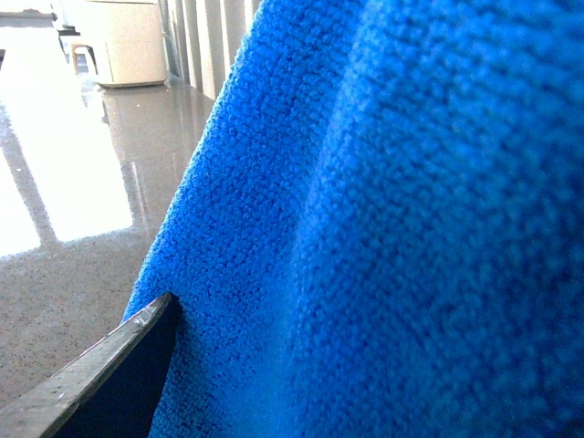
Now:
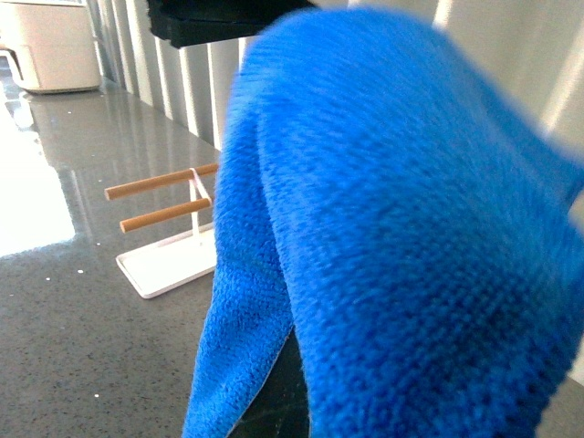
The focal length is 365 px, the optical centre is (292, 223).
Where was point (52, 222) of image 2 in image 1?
[121, 211]
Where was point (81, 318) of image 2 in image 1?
hidden
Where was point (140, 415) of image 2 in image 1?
hidden
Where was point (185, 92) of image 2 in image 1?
hidden
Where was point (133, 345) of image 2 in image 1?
hidden
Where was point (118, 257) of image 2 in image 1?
hidden
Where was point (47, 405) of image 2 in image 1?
hidden
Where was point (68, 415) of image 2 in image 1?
hidden
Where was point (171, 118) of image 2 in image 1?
hidden
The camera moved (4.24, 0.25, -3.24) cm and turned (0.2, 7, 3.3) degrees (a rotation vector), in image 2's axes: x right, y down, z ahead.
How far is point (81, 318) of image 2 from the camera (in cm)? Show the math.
In image 1: hidden, so can't triangulate
Depth ≈ 45.4 cm
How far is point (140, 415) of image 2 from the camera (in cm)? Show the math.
In image 1: hidden, so can't triangulate
Depth ≈ 35.2 cm
